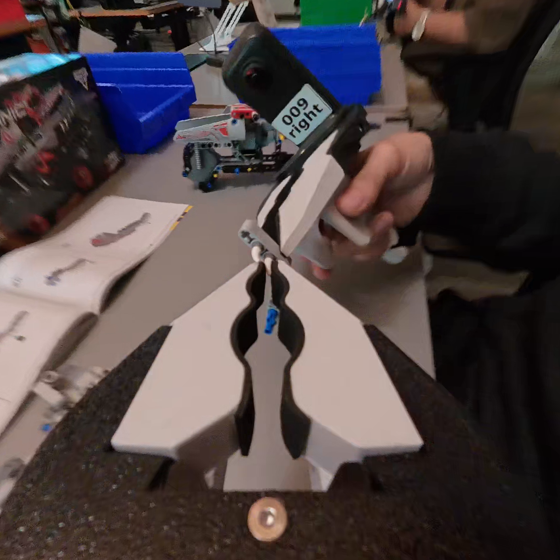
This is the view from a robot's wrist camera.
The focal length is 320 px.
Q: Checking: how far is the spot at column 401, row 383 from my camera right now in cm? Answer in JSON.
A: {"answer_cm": 7.8}
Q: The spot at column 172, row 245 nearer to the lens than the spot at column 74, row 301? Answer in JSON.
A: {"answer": false}
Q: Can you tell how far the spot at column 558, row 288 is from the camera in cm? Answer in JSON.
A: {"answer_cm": 25.1}
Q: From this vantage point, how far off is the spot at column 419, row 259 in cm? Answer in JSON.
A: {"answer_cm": 32.6}
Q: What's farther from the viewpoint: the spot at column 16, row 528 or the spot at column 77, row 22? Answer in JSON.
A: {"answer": "spot at column 77, row 22"}
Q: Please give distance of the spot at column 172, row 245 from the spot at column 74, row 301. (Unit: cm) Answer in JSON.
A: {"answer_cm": 11.4}
